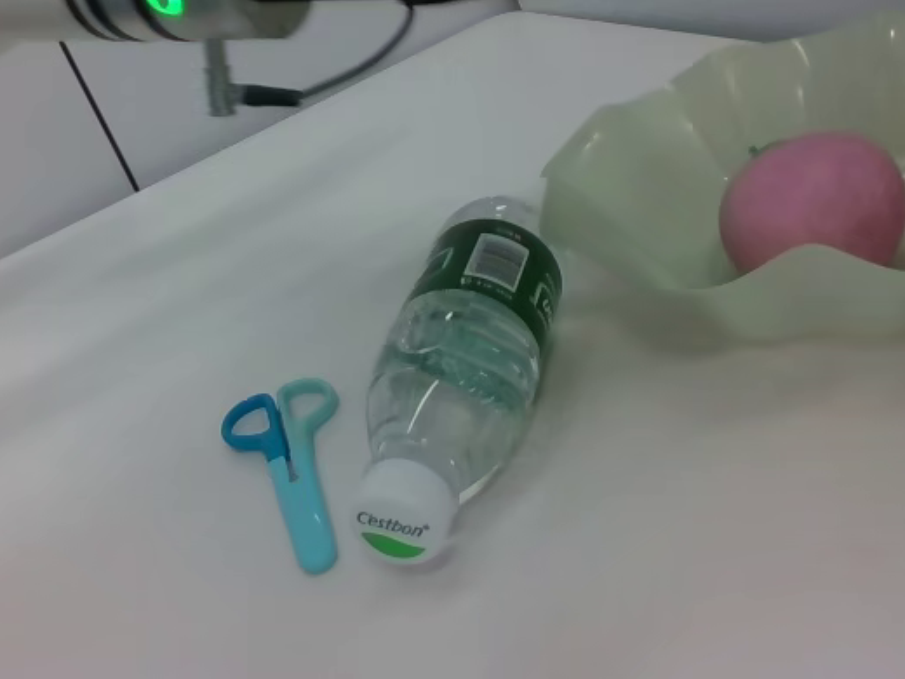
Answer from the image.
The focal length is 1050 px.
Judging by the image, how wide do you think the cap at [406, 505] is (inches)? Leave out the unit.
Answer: 1.2
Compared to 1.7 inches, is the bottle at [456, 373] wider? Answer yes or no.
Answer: yes
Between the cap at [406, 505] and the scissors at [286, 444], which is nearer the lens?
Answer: cap
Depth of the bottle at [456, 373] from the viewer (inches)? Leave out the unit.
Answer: 14.6
